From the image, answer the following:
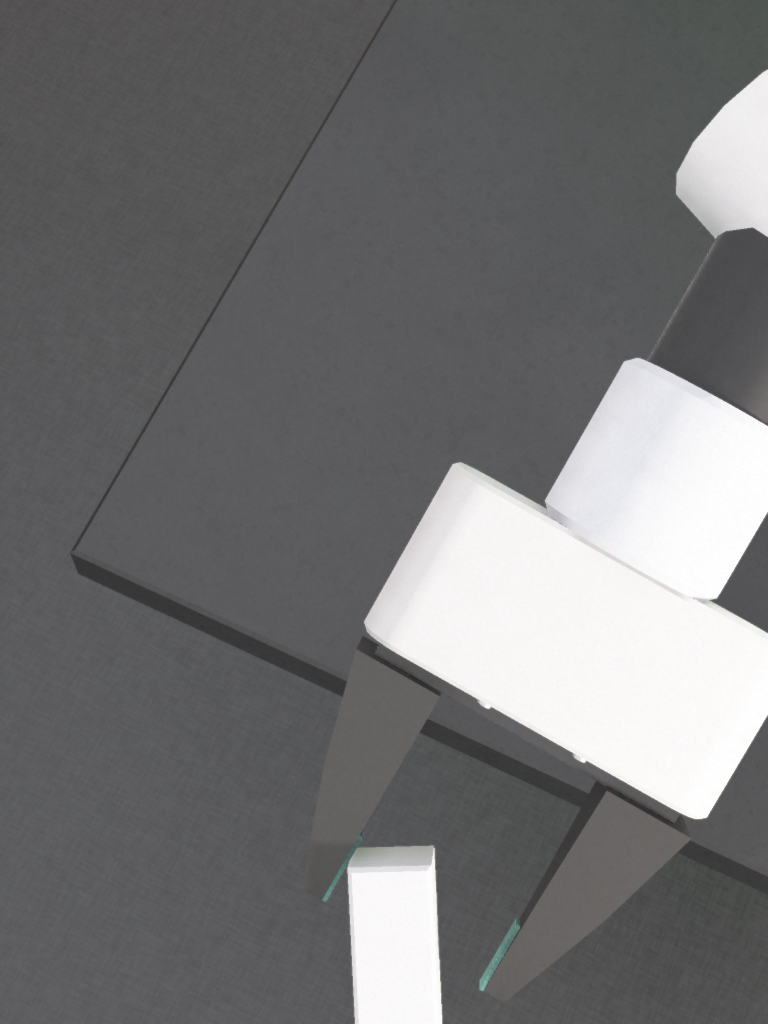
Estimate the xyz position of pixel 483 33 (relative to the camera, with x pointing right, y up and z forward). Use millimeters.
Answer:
(50, 239, 877)

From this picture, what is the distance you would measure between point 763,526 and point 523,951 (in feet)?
0.927

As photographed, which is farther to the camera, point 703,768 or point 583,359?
point 583,359

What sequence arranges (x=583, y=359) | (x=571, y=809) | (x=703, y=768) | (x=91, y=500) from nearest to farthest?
1. (x=703, y=768)
2. (x=583, y=359)
3. (x=571, y=809)
4. (x=91, y=500)

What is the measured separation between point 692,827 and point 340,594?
0.583 ft

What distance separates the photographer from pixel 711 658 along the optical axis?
1.758ft

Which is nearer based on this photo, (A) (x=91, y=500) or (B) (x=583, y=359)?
(B) (x=583, y=359)

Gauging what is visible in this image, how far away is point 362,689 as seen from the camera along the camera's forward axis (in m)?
0.552

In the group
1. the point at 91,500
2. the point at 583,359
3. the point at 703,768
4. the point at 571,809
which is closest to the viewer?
the point at 703,768

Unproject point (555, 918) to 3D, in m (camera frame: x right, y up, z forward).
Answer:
(0.055, -0.129, 0.559)

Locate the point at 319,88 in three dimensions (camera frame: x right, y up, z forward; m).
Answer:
(-0.065, 0.428, 1.774)

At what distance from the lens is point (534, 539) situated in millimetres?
536

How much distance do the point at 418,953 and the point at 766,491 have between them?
0.596 ft

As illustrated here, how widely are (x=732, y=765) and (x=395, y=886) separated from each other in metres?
0.112

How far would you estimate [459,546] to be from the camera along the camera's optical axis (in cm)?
53.8

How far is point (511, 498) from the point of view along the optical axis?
1.762 ft

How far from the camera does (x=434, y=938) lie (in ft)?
1.828

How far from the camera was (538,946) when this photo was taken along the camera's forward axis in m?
0.561

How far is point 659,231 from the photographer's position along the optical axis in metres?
0.835

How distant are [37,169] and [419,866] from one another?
130.5cm

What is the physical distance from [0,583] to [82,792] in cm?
20.7

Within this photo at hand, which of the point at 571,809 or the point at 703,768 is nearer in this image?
the point at 703,768

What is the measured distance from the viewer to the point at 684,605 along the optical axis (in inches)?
21.07
